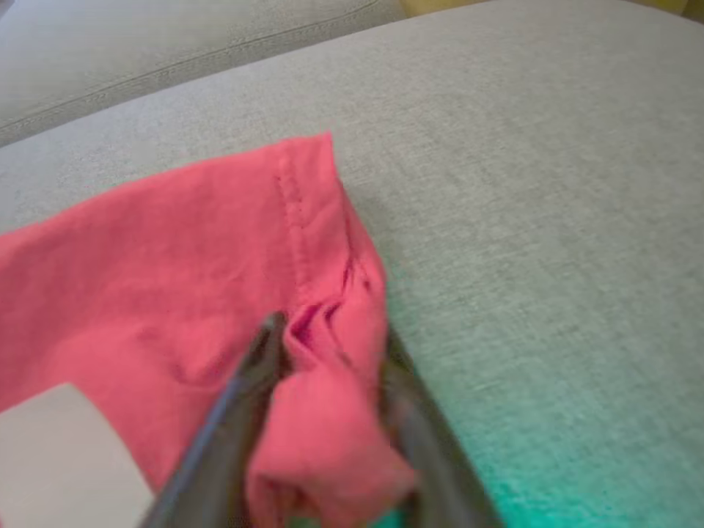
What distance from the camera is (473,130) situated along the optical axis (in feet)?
0.507

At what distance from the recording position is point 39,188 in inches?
6.29

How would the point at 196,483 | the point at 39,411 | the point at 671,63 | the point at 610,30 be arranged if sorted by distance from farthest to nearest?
the point at 610,30
the point at 671,63
the point at 39,411
the point at 196,483

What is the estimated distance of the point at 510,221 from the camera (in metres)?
0.122

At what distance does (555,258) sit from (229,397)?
99 mm

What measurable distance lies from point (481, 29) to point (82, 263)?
0.250 meters

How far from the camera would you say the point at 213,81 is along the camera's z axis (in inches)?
8.96

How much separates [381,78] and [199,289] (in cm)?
14.8

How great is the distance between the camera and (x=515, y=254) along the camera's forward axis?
114 mm

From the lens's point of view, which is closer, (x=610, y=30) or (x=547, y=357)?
(x=547, y=357)

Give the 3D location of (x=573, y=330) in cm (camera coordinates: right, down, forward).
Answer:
(5.8, 1.8, 9.8)

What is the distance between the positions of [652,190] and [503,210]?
1.99 inches

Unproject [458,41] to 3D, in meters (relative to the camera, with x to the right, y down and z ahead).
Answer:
(0.061, -0.127, 0.221)

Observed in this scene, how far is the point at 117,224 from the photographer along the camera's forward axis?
105 millimetres

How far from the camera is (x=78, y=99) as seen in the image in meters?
0.336

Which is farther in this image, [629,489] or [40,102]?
[40,102]

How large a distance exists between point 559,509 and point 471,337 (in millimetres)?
41

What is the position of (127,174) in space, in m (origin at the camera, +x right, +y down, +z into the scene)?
(-0.100, -0.040, 0.155)

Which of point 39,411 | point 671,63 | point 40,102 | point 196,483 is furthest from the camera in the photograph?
point 40,102

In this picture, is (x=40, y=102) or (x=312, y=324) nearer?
(x=312, y=324)

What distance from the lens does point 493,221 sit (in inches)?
4.82

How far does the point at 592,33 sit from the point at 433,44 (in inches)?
3.44

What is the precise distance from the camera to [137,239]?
0.106 m
